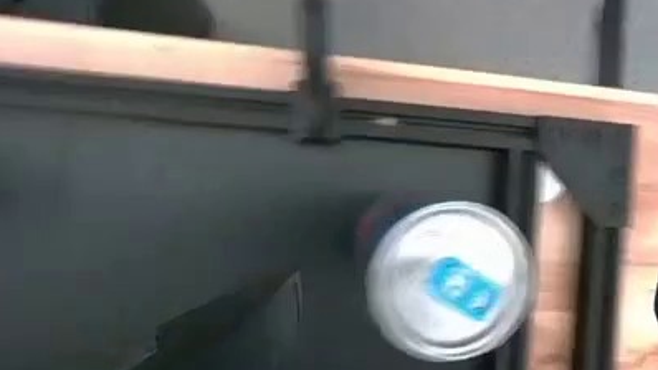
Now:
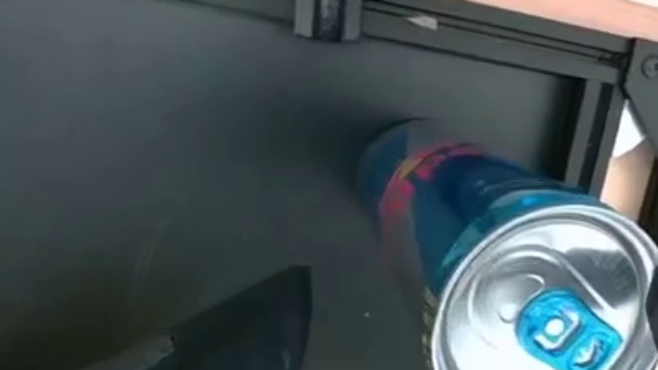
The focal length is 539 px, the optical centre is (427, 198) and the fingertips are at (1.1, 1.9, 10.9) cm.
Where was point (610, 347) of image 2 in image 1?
[497, 295]
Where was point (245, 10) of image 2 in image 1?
[253, 127]
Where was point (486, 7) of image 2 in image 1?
[431, 107]
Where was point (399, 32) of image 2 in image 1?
[370, 130]
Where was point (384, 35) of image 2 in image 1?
[359, 134]
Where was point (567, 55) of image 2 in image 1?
[494, 133]
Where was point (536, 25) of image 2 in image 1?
[468, 115]
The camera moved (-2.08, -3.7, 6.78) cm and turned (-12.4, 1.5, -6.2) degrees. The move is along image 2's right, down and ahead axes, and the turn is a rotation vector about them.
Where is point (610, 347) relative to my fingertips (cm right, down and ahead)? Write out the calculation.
In image 1: (497, 295)
Lens distortion: small
Corrected for the turn = (497, 295) rotated by (12.4, -1.5, 6.2) degrees = (477, 183)
Parallax in y = 183 - 347 = -164 px
Pixels from centre = 183 - 198 = -15 px
Depth = (focal length · move down - pixels from centre · move ahead) / parallax = (539 · (-3.7) - (-15) · 6.78) / (-164) = (-1994.3 - (-101.7)) / (-164) = -1892.6 / (-164) = 11.5 cm
Right of the camera = (x - centre x) · depth / focal length = (610 - 427) · 11.5 / 539 = 3.9 cm
Down from the camera = (y - centre y) · depth / focal length = (347 - 198) · 11.5 / 539 = 3.2 cm
Offset = (right, down, depth) - fingertips = (3.9, 3.2, 11.5) - (1.1, 1.9, 10.9) = (2.8, 1.3, 0.6) cm
Between the fingers? maybe
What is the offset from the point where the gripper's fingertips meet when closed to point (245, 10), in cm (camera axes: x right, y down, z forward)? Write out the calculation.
In image 1: (253, 127)
Lens distortion: small
Corrected for the turn = (253, 127) rotated by (12.4, -1.5, 6.2) degrees = (242, -19)
Parallax in y = -19 - 10 = -29 px
Pixels from centre = -19 - 198 = -217 px
Depth = (focal length · move down - pixels from centre · move ahead) / parallax = (539 · (-3.7) - (-217) · 6.78) / (-29) = (-1994.3 - (-1471.26)) / (-29) = -523.04 / (-29) = 18.0 cm
Right of the camera = (x - centre x) · depth / focal length = (245 - 427) · 18.0 / 539 = -6.1 cm
Down from the camera = (y - centre y) · depth / focal length = (10 - 198) · 18.0 / 539 = -6.3 cm
Offset = (right, down, depth) - fingertips = (-6.1, -6.3, 18.0) - (1.1, 1.9, 10.9) = (-7.2, -8.2, 7.1) cm
Between the fingers? no
